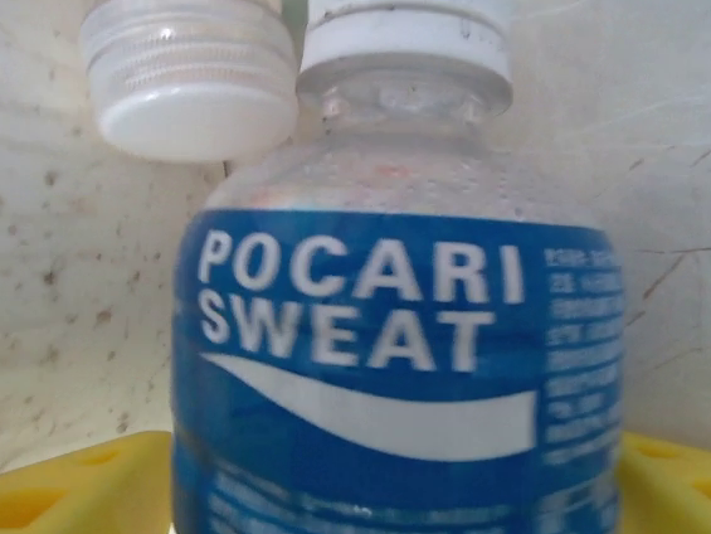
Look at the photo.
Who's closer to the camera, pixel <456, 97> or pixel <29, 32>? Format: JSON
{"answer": "pixel <456, 97>"}
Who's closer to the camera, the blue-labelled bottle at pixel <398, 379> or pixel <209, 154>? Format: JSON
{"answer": "blue-labelled bottle at pixel <398, 379>"}
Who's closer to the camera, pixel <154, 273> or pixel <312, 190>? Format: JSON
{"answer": "pixel <312, 190>"}
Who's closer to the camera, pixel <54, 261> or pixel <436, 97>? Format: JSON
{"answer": "pixel <436, 97>"}
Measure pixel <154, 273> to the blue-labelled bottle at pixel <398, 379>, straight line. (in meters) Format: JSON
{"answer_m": 0.077}
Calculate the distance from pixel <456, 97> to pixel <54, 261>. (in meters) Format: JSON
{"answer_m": 0.078}
